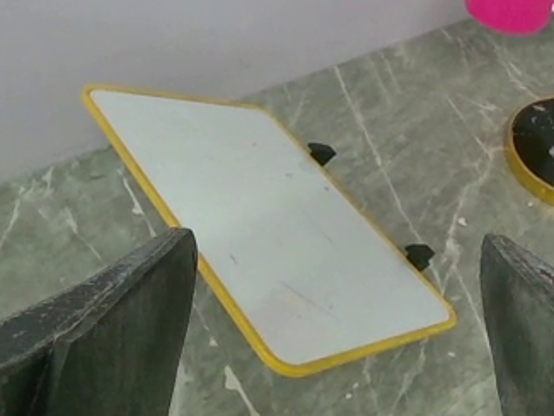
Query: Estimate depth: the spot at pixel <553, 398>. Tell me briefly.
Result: 10.2 cm or so.
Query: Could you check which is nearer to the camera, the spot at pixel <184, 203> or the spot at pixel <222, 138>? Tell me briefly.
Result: Looks like the spot at pixel <184, 203>.
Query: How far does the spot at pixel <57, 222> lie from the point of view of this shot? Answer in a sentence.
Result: I'd estimate 62.8 cm.
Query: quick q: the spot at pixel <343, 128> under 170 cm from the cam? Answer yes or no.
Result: yes
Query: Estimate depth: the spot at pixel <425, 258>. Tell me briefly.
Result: Roughly 57.2 cm.
